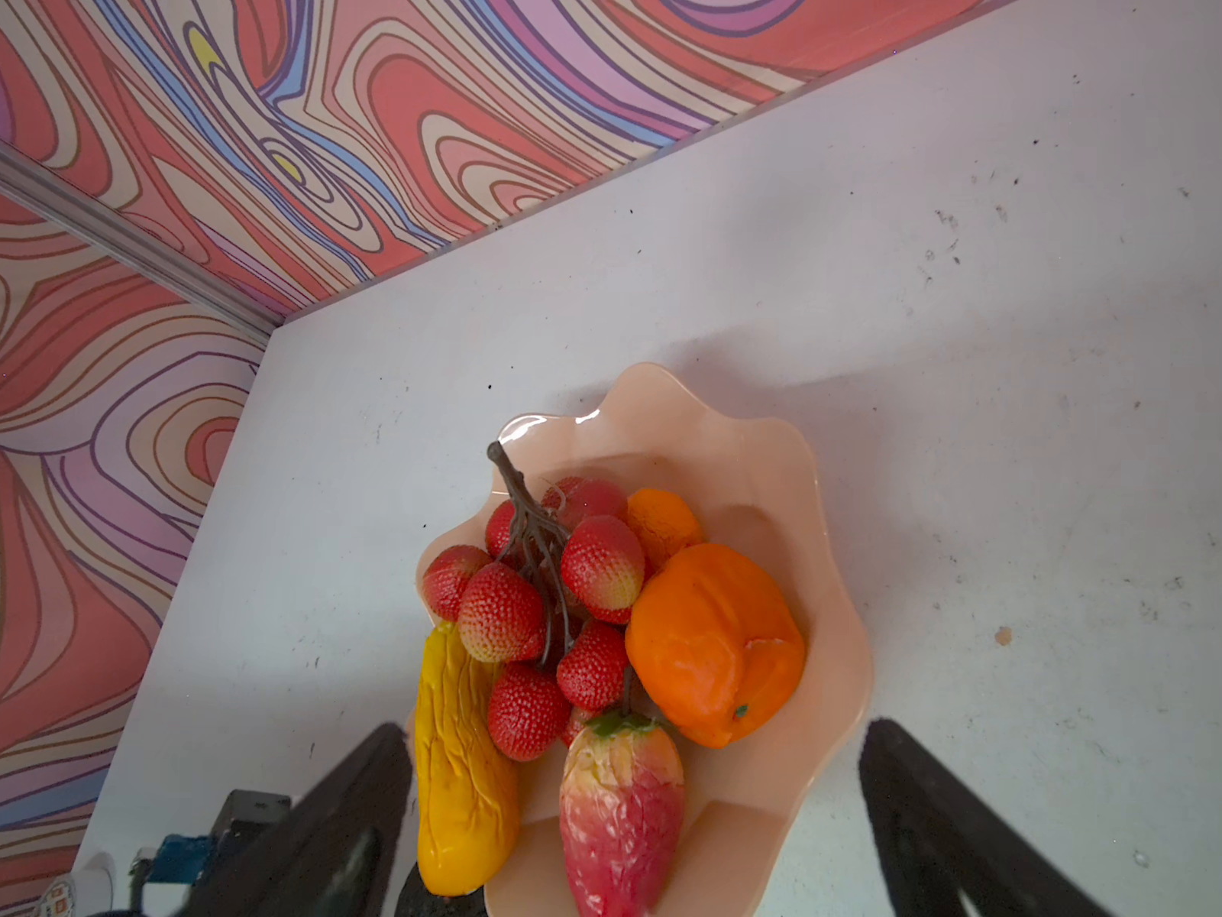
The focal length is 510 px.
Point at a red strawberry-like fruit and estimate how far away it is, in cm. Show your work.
Location: (527, 701)
Opposite edges: (492, 693), (559, 734)
Size in the image = √((559 - 492)² + (734 - 693)²) = 79 px
True size ≈ 3.6 cm
Distance from the camera = focal length · true size / size in the image = 510 · 3.6 / 79 = 23.2 cm
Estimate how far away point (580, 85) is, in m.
0.452
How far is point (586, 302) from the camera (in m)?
0.438
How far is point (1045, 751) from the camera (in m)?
0.207
